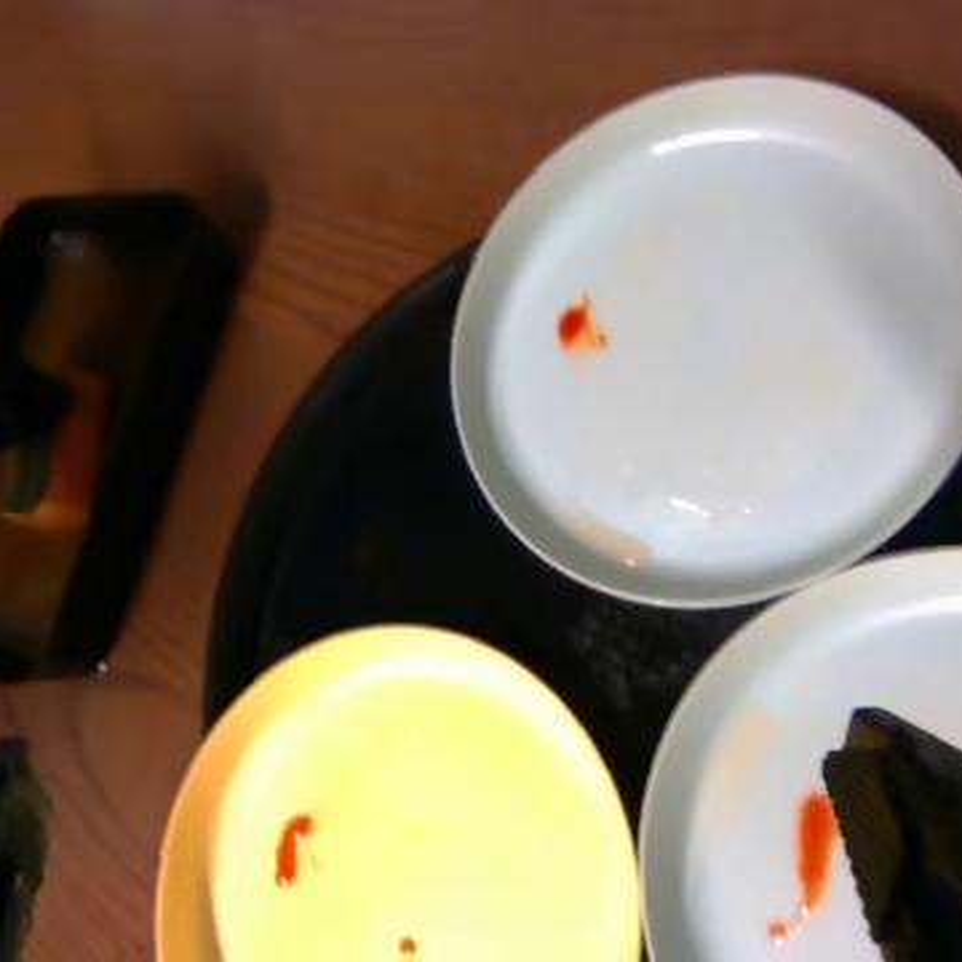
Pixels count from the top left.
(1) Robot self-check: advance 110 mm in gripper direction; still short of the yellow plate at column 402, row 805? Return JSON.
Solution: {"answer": true}
